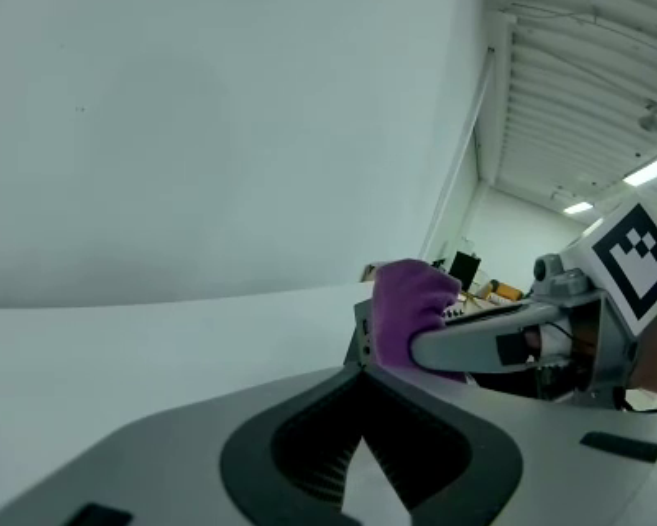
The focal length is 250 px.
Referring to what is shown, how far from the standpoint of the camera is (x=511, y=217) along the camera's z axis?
390.7 centimetres

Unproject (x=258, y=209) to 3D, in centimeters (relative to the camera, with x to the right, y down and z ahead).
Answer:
(-13.6, -10.2, 46.7)

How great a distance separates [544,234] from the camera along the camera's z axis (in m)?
3.611

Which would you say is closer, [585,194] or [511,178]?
[585,194]

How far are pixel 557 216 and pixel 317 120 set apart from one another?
17.466ft

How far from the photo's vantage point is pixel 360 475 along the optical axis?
0.159m

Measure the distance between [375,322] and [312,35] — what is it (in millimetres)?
506

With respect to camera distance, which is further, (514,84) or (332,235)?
(514,84)

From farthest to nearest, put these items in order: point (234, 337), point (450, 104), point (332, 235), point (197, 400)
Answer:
point (450, 104), point (332, 235), point (234, 337), point (197, 400)

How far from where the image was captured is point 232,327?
29.7 cm

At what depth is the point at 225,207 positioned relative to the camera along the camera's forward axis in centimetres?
40.8

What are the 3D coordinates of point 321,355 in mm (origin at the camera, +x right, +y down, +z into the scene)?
(-10, 114, 297)

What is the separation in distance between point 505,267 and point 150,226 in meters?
5.033

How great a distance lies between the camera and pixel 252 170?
41.5 cm

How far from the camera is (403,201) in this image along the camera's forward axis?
1087mm

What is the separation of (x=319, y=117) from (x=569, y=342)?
1.783 ft

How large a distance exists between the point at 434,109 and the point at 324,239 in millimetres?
825

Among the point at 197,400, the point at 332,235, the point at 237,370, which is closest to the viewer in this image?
the point at 197,400

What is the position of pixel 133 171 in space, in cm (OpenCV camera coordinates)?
(-25.3, -11.3, 26.8)

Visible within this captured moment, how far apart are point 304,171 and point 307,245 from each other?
0.198 meters

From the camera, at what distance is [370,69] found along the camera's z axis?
52.0 centimetres

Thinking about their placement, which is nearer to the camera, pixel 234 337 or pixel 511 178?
pixel 234 337

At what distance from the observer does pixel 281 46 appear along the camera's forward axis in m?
0.334
